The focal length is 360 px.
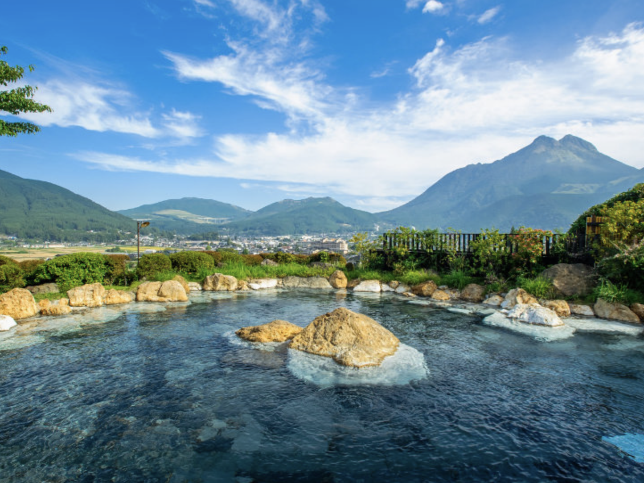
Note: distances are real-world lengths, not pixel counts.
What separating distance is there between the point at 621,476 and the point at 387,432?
106 inches

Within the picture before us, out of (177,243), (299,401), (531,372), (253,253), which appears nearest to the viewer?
(299,401)

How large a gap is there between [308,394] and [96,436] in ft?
10.2

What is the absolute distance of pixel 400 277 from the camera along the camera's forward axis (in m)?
18.5

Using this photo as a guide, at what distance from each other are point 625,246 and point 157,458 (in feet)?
49.8

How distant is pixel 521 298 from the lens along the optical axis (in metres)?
13.1

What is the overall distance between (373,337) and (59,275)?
13874mm

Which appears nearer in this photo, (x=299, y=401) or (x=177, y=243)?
(x=299, y=401)

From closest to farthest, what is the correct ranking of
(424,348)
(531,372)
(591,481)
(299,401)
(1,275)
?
(591,481) → (299,401) → (531,372) → (424,348) → (1,275)

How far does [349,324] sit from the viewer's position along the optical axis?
854 centimetres

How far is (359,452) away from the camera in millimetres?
4536

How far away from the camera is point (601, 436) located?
4.87 m

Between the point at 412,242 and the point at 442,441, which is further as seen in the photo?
the point at 412,242

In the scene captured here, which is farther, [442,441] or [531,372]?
[531,372]

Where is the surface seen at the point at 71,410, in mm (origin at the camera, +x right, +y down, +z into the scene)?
(-3933, 2660, 5670)

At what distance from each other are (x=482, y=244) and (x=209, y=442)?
14803 mm

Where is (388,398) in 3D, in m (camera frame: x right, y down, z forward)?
(1.14, 2.67, 6.06)

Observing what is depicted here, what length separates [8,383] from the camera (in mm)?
6605

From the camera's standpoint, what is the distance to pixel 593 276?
13220 mm

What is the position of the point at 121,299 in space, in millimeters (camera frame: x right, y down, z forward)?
(-8146, 2370, 14605)

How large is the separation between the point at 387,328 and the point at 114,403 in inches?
291

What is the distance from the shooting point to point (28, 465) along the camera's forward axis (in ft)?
14.1

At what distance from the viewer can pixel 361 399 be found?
6.00 metres
